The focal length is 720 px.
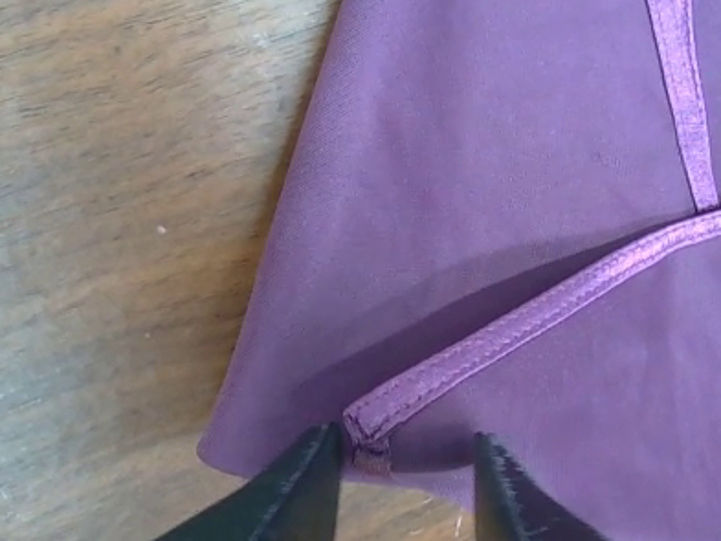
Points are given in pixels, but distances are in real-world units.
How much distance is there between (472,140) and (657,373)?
90 millimetres

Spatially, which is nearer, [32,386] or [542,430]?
[32,386]

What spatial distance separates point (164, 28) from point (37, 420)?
90mm

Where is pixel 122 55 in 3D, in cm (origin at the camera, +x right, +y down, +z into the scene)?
(-4.8, -4.3, 15.5)

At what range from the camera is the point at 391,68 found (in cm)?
16.3

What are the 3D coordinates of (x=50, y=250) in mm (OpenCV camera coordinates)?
(-65, -4, 160)

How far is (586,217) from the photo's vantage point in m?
0.189

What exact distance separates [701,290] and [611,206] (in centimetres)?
4.2

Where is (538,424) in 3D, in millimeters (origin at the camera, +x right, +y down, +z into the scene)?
(49, 42, 189)

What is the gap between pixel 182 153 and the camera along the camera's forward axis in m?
0.162

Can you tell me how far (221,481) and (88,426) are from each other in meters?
0.035

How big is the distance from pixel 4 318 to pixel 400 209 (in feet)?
0.294

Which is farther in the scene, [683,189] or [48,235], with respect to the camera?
[683,189]

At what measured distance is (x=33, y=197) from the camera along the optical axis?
157mm

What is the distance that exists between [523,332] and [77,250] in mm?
106

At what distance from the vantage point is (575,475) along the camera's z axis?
19.6cm

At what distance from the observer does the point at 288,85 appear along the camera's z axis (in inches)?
6.46

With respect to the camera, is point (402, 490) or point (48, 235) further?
point (402, 490)

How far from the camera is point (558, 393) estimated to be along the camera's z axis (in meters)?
0.189

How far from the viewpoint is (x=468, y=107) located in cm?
17.3

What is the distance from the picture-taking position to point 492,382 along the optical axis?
181 millimetres
